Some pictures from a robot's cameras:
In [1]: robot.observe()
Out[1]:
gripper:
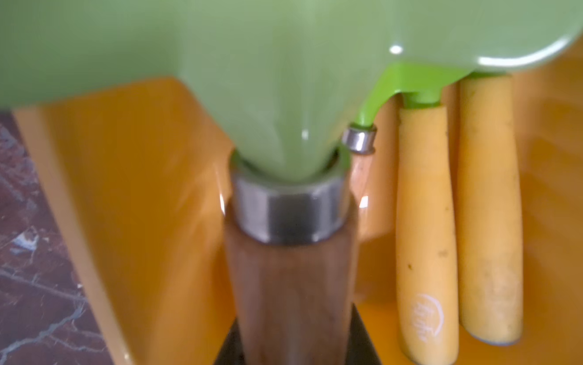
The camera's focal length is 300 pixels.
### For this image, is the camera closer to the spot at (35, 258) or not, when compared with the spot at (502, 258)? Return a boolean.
False

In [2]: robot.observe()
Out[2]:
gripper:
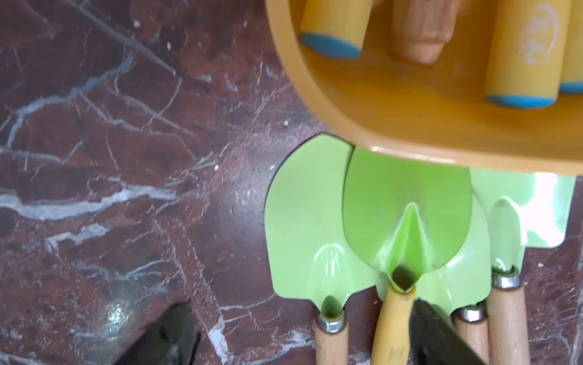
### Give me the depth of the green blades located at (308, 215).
17.7cm.

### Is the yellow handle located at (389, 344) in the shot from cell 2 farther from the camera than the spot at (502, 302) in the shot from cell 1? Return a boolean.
True

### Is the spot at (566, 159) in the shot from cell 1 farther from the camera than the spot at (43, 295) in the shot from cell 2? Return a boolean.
False

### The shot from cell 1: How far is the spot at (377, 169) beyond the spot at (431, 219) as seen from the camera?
2.2cm.

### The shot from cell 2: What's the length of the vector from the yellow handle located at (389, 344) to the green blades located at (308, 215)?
10.4cm.

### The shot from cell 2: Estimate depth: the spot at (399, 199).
16.5cm.

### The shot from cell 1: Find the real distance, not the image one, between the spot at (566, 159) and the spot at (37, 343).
27.7cm.

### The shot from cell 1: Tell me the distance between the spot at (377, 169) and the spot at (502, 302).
6.8cm.

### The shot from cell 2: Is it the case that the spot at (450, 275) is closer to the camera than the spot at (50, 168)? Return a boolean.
False

